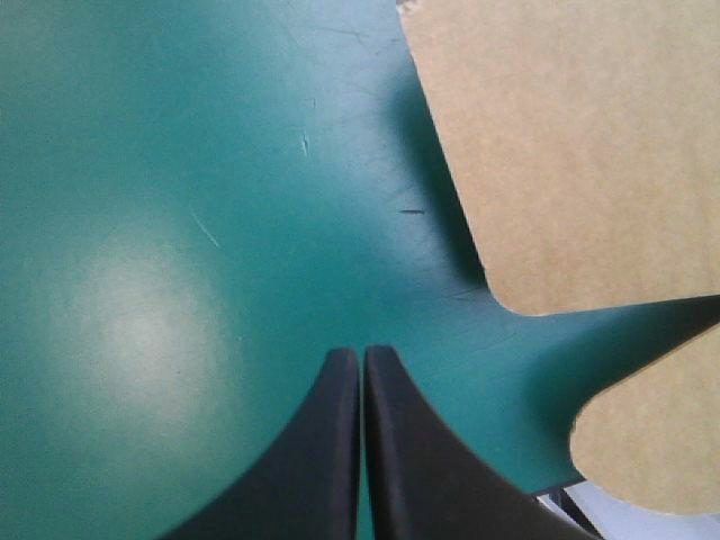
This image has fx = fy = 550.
**depth of pixel [147, 286]
Options: 9 in | 7 in | 5 in**
9 in

**What's the length of the vector from pixel [394, 302] to pixel [147, 286]?
Options: 9 in | 4 in | 18 in | 38 in**
4 in

**How much distance separates the camera from pixel [388, 311]?
Options: 9 in | 22 in | 14 in**
9 in

